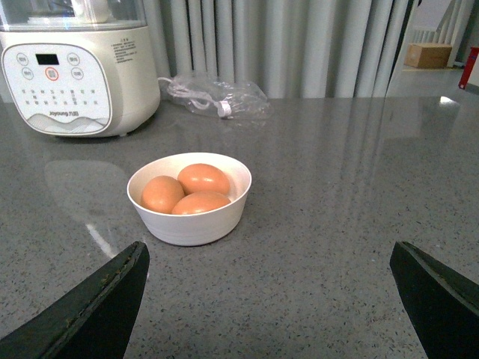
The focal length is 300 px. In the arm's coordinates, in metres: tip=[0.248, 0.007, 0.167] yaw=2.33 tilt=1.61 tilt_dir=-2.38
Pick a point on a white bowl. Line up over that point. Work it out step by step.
White bowl: pixel (190, 223)
Going straight down, the gripper lands: below the picture
Offset right in the picture: about -0.052 m
Offset up in the picture: about 0.125 m
Picture right, in the arm's axes = (cos(yaw), sin(yaw)) = (cos(2.33), sin(2.33)) = (-0.688, 0.725)
Picture up, in the arm's axes = (-sin(yaw), cos(yaw)) = (-0.725, -0.688)
Move = offset right * picture right + offset up * picture up = -0.052 * (-0.688, 0.725) + 0.125 * (-0.725, -0.688) = (-0.055, -0.124) m
Goal = tip + move = (0.248, 0.007) + (-0.055, -0.124) = (0.193, -0.117) m
Distance to move = sqrt((-0.055)^2 + (-0.124)^2) = 0.136 m
Lined up before the move (within 0.02 m)? 0.136 >= 0.02, so no
